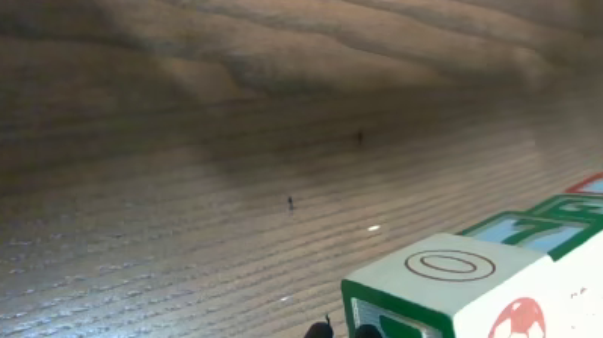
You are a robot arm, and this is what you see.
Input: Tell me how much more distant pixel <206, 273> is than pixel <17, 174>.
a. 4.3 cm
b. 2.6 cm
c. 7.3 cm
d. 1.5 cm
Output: b
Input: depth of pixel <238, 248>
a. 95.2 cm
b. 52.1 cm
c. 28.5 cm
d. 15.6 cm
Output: d
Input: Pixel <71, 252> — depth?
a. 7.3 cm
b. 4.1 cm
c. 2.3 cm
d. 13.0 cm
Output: d
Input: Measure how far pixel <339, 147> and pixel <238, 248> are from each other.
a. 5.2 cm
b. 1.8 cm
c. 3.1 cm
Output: a
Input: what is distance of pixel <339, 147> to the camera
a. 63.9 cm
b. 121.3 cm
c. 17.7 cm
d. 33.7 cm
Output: c
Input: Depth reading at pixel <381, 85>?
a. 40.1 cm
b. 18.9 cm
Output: b
